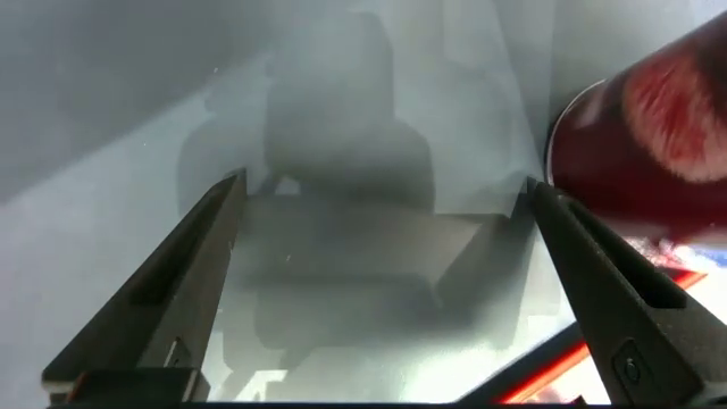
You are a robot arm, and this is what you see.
Input: Camera-to-spot at (207, 233) range? In centimeters, please. Answer in a sentence.
Output: The distance from the camera to the spot at (207, 233) is 9.9 cm.
Input: Depth to the spot at (73, 209), please. In centimeters, please. Answer in a sentence.
Output: In this image, the depth of the spot at (73, 209) is roughly 13.3 cm.
Input: Now find how far the spot at (384, 147) is from the maroon can @ (636, 125). In centimeters, please. Answer in a sentence.
Output: A straight line from the maroon can @ (636, 125) to the spot at (384, 147) would be 7.6 cm long.
Input: Estimate how far from the lens the maroon can @ (636, 125) is. In centimeters, please. Answer in a sentence.
Output: The distance between the camera and the maroon can @ (636, 125) comes out to 9.6 cm.
Input: Tell me the distance between the camera and the spot at (389, 31). In centimeters, please. Answer in a sentence.
Output: The distance between the camera and the spot at (389, 31) comes out to 14.1 cm.
Input: The spot at (118, 172) closer than 10 cm to the lens? Answer yes or no.
Output: No.
Input: Would the spot at (492, 120) be more than 10 cm from the camera in this shot? Answer yes or no.
Output: Yes.
Input: Is the camera more than 20 cm away from the spot at (384, 147)? Answer yes or no.
Output: No.
